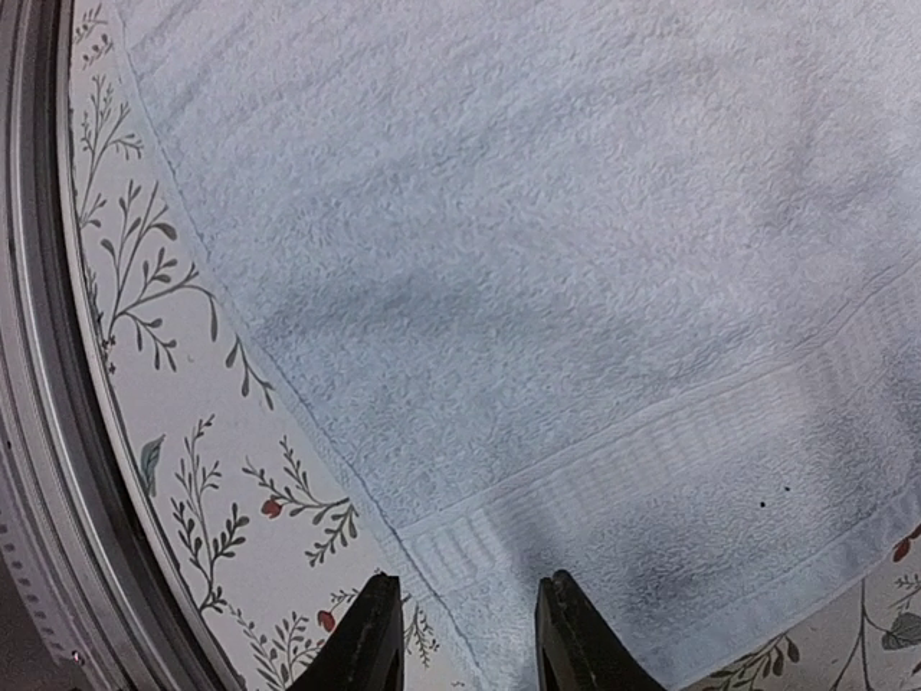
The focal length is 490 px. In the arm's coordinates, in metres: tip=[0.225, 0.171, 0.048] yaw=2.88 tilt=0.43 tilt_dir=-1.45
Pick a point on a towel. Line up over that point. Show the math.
Towel: at (567, 265)
Going straight down, the gripper lands at: (491, 522)
Offset right in the image ~ 0.022 m
Offset up in the image ~ 0.070 m
Image right, in the arm's axes = (cos(yaw), sin(yaw)) = (cos(2.88), sin(2.88)) = (-0.966, 0.259)
Image up, in the arm's axes = (-sin(yaw), cos(yaw)) = (-0.259, -0.966)
Move = offset right * image right + offset up * image up = 0.022 * (-0.966, 0.259) + 0.070 * (-0.259, -0.966) = (-0.039, -0.062) m
New position = tip + move = (0.225, 0.171) + (-0.039, -0.062) = (0.186, 0.109) m
Distance to move = sqrt((-0.039)**2 + (-0.062)**2) = 0.073 m
Lined up already (within 0.02 m)? 0.073 >= 0.02, so no
